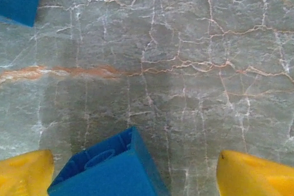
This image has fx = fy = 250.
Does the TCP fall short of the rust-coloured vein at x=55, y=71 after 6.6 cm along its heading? No.
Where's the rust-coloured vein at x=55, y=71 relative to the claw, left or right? The lateral correction needed for the rust-coloured vein at x=55, y=71 is to the left.
